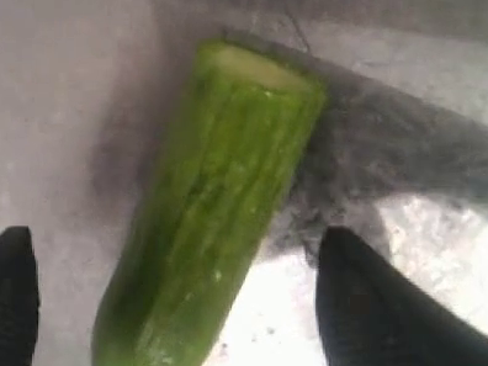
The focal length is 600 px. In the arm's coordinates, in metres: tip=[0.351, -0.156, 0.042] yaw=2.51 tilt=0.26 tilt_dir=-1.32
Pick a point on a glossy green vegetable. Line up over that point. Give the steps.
Glossy green vegetable: pixel (203, 235)
Where the gripper would land: (178, 271)
Gap right in the image ≈ 0.007 m
Gap up in the image ≈ 0.011 m
Image right, in the arm's axes = (cos(yaw), sin(yaw)) = (cos(2.51), sin(2.51)) = (-0.807, 0.590)
Image up, in the arm's axes = (-sin(yaw), cos(yaw)) = (-0.590, -0.807)
Move = gap right × image right + gap up × image up = 0.007 × (-0.807, 0.590) + 0.011 × (-0.590, -0.807) = (-0.012, -0.005) m
Goal = tip + move = (0.351, -0.156) + (-0.012, -0.005) = (0.339, -0.161) m
Distance to move = √((-0.012)² + (-0.005)²) = 0.013 m
Lined up before moving (within 0.02 m)? 0.013 < 0.02, so yes
